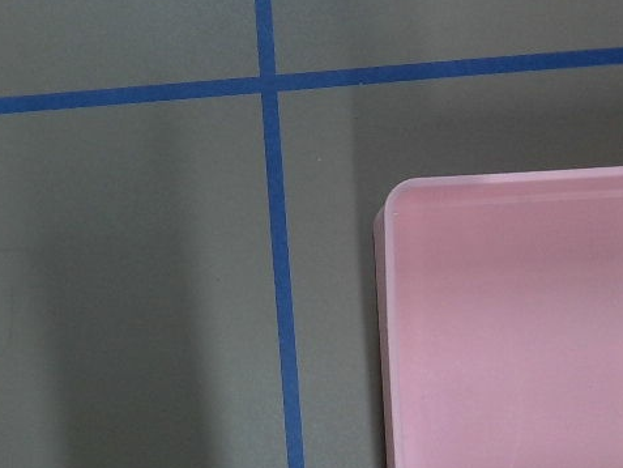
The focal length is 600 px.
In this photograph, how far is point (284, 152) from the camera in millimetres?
368

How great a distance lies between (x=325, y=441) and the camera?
37.2 cm

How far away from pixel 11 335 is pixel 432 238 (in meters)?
0.266

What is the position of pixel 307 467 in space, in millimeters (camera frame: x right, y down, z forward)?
(-3, 143, 372)

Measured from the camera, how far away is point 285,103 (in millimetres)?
368

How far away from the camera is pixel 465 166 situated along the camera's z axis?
14.63 inches

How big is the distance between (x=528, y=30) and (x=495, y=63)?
2.8cm

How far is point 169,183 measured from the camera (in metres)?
0.366

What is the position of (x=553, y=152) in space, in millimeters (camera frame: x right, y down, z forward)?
(145, -49, 373)

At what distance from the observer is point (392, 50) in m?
0.370

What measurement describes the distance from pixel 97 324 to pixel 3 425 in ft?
0.284

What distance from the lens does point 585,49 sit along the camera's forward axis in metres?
0.374

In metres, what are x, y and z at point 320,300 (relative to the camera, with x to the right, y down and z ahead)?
(0.005, 0.040, 0.371)

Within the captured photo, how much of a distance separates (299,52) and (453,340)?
198 mm

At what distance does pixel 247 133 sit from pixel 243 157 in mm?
15

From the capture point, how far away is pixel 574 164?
0.374m

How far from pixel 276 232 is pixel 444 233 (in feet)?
0.333

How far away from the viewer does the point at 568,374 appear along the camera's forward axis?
373mm
